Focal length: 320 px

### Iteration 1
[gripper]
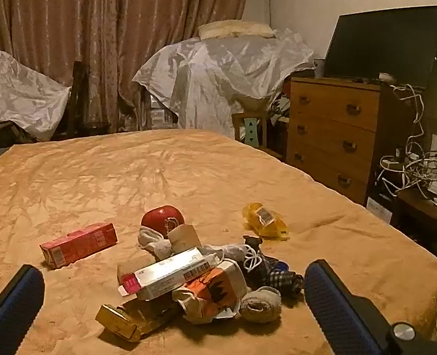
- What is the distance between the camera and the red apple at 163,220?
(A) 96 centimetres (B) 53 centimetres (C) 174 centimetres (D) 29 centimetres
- (B) 53 centimetres
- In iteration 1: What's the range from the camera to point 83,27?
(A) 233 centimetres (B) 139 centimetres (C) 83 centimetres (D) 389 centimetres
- (A) 233 centimetres

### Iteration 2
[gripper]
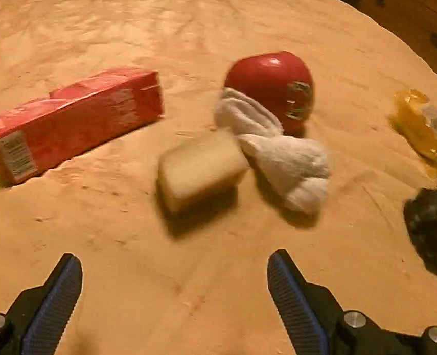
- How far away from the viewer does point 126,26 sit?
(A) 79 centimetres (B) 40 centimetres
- (B) 40 centimetres
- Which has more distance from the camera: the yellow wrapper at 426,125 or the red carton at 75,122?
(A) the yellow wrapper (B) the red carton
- (A) the yellow wrapper
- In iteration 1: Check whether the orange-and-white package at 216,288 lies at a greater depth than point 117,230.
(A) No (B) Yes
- (A) No

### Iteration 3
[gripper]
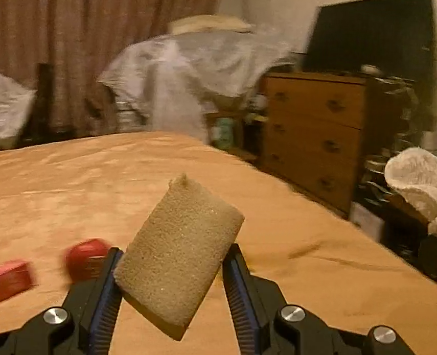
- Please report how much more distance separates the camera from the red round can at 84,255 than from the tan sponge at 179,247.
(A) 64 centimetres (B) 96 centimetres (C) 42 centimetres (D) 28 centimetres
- (D) 28 centimetres
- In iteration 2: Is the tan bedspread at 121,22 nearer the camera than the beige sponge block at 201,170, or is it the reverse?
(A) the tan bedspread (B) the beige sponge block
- (B) the beige sponge block
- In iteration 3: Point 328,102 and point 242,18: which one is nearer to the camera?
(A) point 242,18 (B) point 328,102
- (B) point 328,102
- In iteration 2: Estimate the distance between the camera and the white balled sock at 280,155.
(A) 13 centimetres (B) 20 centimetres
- (B) 20 centimetres
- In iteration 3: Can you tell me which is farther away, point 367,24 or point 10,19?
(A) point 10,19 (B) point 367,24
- (A) point 10,19
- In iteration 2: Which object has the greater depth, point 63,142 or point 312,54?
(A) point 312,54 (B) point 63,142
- (A) point 312,54
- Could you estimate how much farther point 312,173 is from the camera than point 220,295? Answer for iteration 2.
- 4 centimetres
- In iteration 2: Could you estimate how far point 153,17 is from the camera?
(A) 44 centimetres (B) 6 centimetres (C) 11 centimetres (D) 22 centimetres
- (A) 44 centimetres
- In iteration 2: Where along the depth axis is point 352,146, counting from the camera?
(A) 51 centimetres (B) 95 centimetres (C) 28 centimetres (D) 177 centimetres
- (C) 28 centimetres
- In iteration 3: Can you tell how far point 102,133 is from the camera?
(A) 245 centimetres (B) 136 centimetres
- (A) 245 centimetres
